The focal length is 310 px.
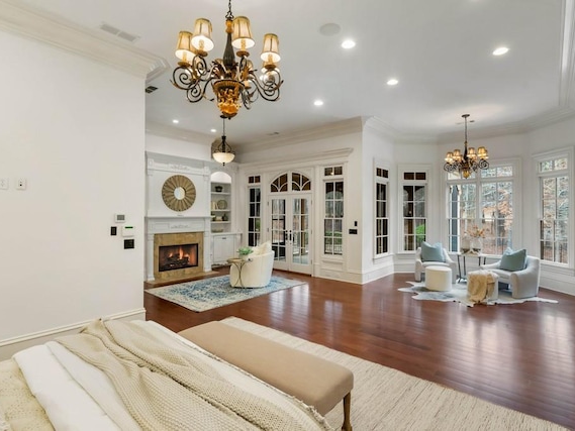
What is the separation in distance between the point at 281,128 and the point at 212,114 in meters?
1.60

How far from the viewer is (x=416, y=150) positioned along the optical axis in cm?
750

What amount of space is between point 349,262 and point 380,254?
0.88 meters

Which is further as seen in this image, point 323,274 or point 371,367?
point 323,274

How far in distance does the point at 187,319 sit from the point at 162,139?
14.6 ft

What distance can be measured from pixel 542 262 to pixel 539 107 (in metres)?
2.96

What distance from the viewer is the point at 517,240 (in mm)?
6445

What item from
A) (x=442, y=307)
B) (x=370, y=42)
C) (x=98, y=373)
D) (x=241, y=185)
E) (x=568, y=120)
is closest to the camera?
(x=98, y=373)

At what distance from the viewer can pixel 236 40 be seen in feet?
7.60

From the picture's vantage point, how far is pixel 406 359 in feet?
10.0

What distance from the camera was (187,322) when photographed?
4118 mm

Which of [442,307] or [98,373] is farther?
[442,307]

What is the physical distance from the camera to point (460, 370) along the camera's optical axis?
2822mm

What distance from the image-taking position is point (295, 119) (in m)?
6.34

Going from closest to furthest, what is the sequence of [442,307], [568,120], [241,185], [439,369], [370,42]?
[439,369] < [370,42] < [442,307] < [568,120] < [241,185]

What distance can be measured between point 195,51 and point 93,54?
1.84 m

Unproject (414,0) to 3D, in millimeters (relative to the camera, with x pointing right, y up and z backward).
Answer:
(1153, 1948, -2803)

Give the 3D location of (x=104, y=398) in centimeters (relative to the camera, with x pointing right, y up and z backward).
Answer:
(-78, -78, -135)

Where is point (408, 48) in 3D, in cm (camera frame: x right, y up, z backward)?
(142, 195, -362)

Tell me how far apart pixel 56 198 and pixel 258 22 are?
8.90 feet

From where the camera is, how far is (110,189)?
358cm

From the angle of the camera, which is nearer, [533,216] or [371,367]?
[371,367]

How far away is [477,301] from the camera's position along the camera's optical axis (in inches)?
193
